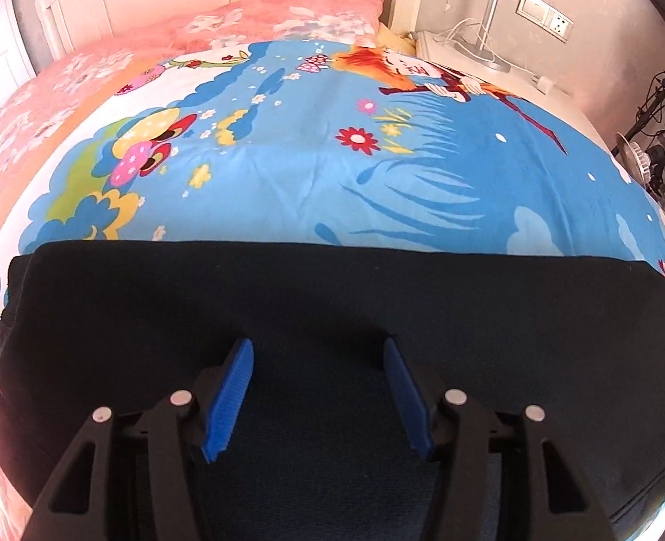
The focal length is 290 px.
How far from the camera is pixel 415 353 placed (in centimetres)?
11.4

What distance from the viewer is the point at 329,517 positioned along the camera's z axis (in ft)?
0.265

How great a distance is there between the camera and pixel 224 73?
0.294 meters

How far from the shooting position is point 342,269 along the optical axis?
0.421ft

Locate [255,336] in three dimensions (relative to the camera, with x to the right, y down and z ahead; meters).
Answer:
(-0.032, 0.028, 0.114)

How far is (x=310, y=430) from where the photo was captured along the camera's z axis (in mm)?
99

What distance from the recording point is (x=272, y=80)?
0.893 feet

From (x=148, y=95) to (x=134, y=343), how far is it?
0.343 m

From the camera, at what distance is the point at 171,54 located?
0.352m

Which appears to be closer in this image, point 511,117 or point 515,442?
point 515,442

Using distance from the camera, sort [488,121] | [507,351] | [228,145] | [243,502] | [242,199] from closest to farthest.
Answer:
[243,502], [507,351], [242,199], [228,145], [488,121]

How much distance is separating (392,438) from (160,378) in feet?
0.334

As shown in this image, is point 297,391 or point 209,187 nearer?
point 297,391

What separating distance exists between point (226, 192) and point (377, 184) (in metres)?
0.104

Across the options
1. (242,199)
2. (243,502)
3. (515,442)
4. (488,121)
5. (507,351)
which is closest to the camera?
(515,442)

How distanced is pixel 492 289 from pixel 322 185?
0.406ft

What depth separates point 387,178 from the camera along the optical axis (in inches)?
7.47

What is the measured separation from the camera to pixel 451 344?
11.6 centimetres

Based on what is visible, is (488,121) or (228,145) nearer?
(228,145)

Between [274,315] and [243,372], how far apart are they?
2.9 cm

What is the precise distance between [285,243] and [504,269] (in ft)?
0.379

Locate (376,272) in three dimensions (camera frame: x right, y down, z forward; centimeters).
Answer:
(2.0, 0.1, 12.8)

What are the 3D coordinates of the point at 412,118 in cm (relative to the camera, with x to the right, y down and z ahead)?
(7.6, -14.0, 23.1)
